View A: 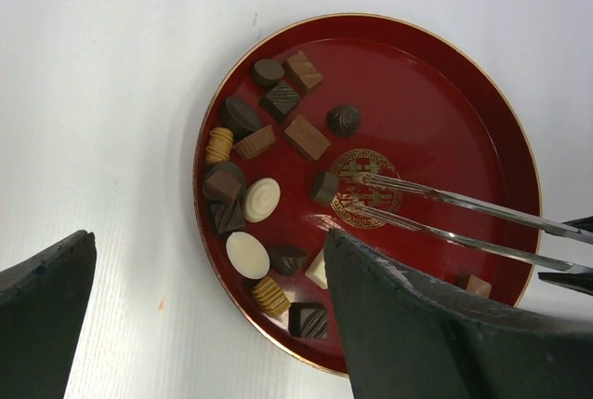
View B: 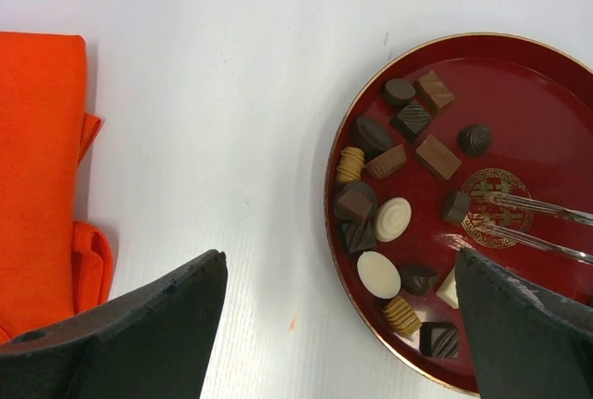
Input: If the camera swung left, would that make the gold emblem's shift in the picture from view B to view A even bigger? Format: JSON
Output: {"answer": "no"}
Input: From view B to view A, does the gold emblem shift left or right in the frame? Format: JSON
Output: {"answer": "left"}
